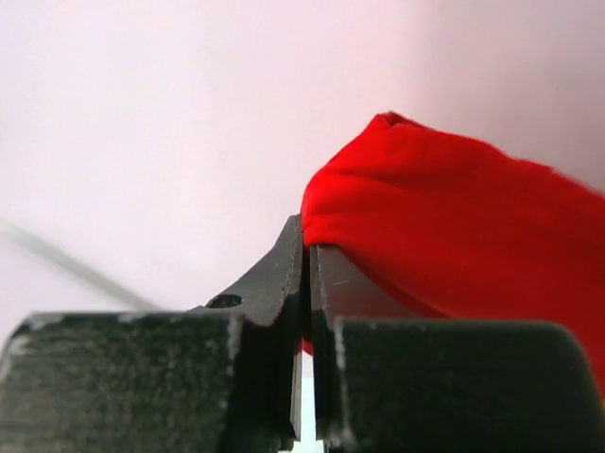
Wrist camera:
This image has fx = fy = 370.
### Seen from the camera, which is farther off, the point at (254,37) or the point at (19,209)?
It's the point at (19,209).

### Tell which is farther away: the point at (180,146) or the point at (219,85).
Looks like the point at (180,146).

### how far away is the point at (513,142) from the camera in this shot
Report lengths in metres.
0.291 m or so.

### In this photo, does the point at (580,112) lie less than 0.2 m from the point the shot was taken from?
Nope.

### Let me know the depth of the point at (5,177). Report lengths in metres.
It's 0.587 m away.

### Estimate, in the real 3D scene, the distance from the point at (219,85) to the point at (513,142). Report lengths in metres.
Roughly 0.261 m in a straight line.

### need distance the point at (254,37) to the point at (5,177)
Report lengths in metres.
Roughly 0.529 m in a straight line.

